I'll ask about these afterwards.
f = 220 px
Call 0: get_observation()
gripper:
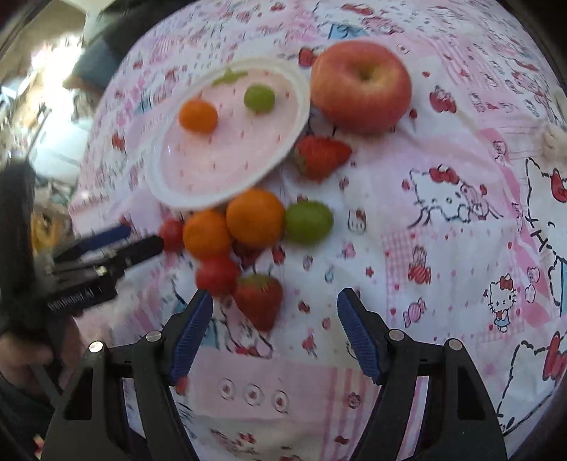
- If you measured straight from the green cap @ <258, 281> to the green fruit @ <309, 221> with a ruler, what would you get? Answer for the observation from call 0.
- Around 0.050 metres
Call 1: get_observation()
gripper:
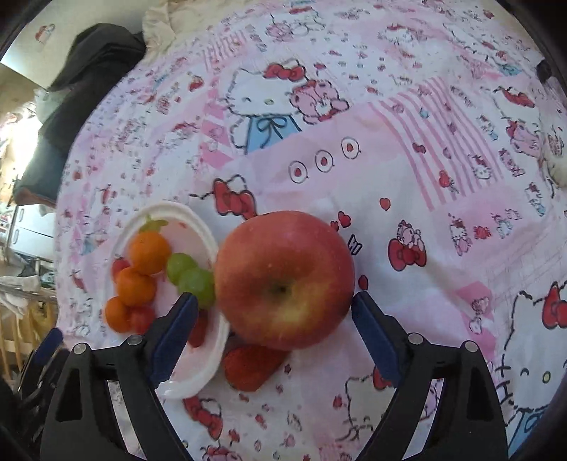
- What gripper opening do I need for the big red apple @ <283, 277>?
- Around 0.072 metres
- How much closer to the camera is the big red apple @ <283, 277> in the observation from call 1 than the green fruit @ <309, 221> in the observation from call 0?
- 0.038 metres
